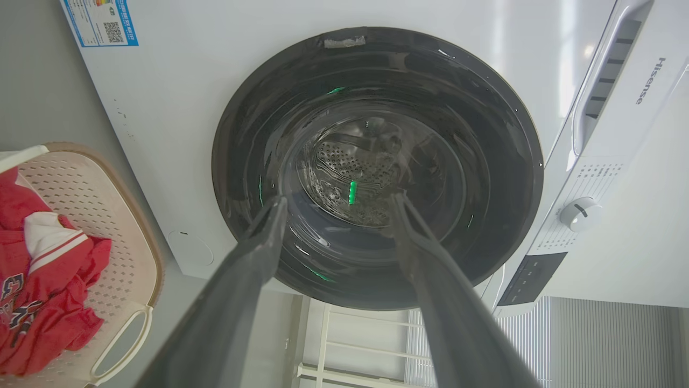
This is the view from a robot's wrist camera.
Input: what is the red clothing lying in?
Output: in the laundry basket
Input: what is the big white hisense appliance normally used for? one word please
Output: washing
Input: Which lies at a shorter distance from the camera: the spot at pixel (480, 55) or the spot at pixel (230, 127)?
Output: The spot at pixel (480, 55).
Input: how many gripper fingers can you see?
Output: two gripper fingers
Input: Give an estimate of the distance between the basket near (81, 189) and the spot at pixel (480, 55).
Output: Roughly 22.2 inches.
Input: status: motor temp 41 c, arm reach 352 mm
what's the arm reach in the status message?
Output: the arm reach is 352 mm.
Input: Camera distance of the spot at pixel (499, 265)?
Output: Roughly 17.0 inches.
